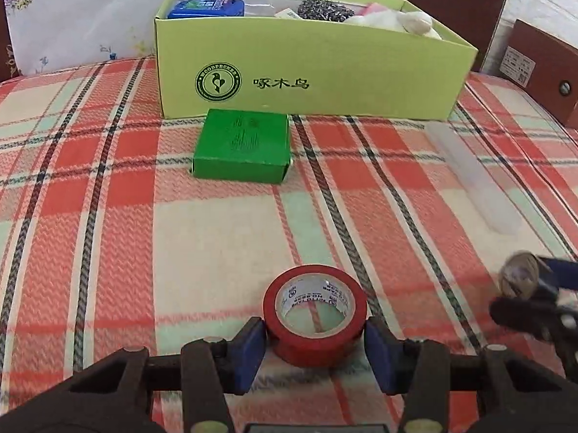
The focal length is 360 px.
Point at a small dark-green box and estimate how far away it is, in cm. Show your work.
Position in the image: (241, 146)
Endpoints: (196, 142), (291, 149)
Size in pixels = sqrt((291 - 196)^2 + (149 - 142)^2) = 95 px
True size: about 6.4 cm
Distance from the camera = focal length * true size / size in pixels = 360 * 6.4 / 95 = 24.3 cm
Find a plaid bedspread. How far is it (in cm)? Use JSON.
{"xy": [76, 248], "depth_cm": 17.9}
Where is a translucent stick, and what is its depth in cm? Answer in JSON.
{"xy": [472, 175], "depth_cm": 29.4}
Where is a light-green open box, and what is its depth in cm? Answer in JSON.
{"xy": [311, 72], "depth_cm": 27.1}
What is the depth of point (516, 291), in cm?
17.3
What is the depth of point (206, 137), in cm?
23.1
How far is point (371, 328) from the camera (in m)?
0.135
